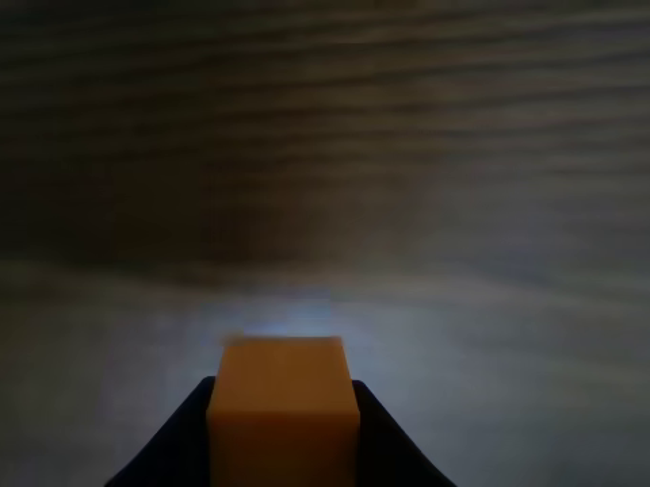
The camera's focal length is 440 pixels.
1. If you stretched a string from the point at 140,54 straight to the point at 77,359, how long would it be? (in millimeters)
Looks like 115 millimeters.
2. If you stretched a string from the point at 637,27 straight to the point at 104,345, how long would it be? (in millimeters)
Looks like 222 millimeters.
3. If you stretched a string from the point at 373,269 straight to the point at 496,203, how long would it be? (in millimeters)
Looks like 51 millimeters.
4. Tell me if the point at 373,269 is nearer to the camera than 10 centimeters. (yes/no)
no
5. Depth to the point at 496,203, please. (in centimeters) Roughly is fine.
Its depth is about 17 centimeters.
